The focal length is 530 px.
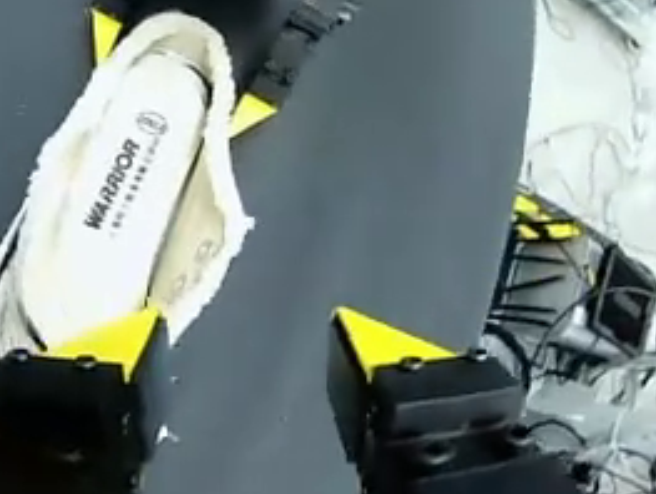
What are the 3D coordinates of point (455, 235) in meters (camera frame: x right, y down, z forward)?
(0.089, -0.005, 0.363)

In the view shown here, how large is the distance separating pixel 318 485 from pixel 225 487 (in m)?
0.06

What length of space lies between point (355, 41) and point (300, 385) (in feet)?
0.74

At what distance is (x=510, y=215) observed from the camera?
386 millimetres

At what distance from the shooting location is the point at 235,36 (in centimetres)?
25.0

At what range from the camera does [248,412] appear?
0.989 feet

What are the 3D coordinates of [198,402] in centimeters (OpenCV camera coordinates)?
(-7.1, 9.2, 29.0)

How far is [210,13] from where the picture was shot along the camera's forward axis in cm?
24.3

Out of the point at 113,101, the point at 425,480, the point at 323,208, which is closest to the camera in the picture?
the point at 425,480

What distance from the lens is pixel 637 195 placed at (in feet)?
5.52

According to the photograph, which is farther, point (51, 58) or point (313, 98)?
point (313, 98)

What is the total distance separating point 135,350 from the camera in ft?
0.33

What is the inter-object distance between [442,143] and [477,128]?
3.7 cm

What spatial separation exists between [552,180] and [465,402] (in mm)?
1552

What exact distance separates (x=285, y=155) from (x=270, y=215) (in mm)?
38

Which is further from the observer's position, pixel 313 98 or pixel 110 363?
pixel 313 98

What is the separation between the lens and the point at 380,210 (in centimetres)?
33.9

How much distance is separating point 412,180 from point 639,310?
1.03 meters

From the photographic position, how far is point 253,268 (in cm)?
30.4

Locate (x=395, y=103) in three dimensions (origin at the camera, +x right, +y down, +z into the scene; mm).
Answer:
(47, -95, 347)

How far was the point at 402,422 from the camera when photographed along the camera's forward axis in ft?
0.28

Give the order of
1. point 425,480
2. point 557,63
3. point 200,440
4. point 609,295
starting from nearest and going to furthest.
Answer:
point 425,480 → point 200,440 → point 609,295 → point 557,63

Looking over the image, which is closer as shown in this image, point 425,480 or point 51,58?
point 425,480
